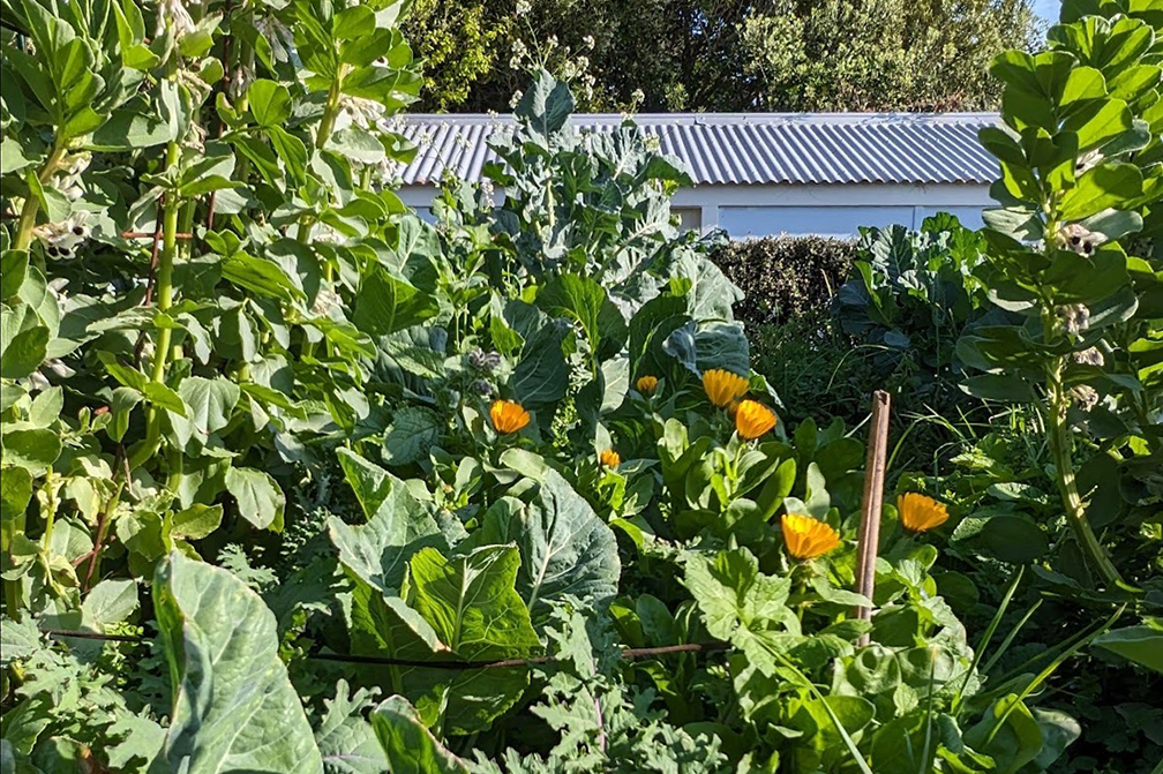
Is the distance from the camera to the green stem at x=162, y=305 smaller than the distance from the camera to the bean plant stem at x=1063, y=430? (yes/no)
Yes
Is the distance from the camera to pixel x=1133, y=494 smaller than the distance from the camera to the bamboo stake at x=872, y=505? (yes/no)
No
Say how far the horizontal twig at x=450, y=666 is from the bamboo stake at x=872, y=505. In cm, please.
49cm
